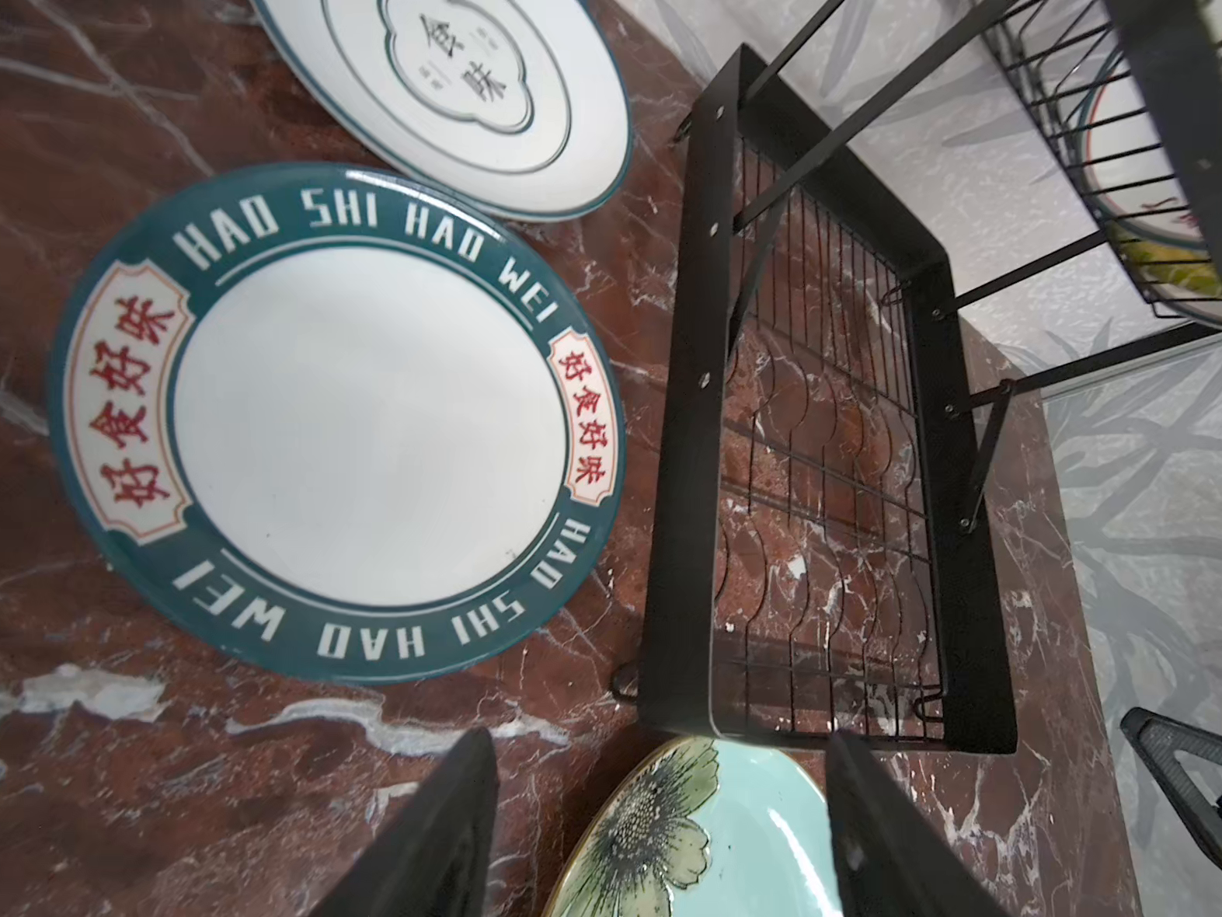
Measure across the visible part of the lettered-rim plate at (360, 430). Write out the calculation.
True span ≈ 19.3 cm
Opposite edges: (255, 664), (419, 184)
Span in the image = √((419 − 255)² + (664 − 184)²) = 507 px
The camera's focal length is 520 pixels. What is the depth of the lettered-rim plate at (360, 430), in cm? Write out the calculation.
Distance from the camera = focal length × true span ÷ span in the image = 520 × 19.3 ÷ 507 = 19.8 cm
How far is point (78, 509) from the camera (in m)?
0.148
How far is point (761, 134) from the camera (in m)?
0.413
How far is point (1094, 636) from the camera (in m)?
0.716
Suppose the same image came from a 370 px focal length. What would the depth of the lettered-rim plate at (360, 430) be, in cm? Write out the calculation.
Distance from the camera = focal length × true span ÷ span in the image = 370 × 19.3 ÷ 507 = 14.1 cm
